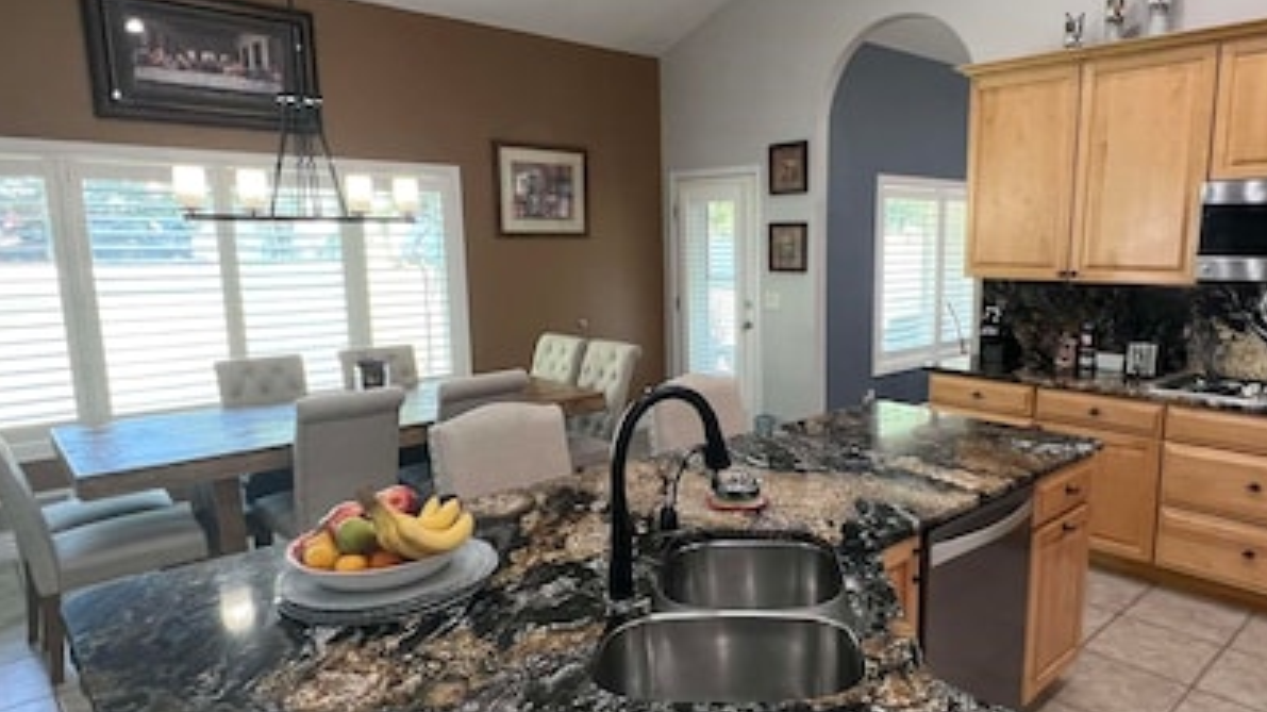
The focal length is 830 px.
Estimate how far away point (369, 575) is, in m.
1.470
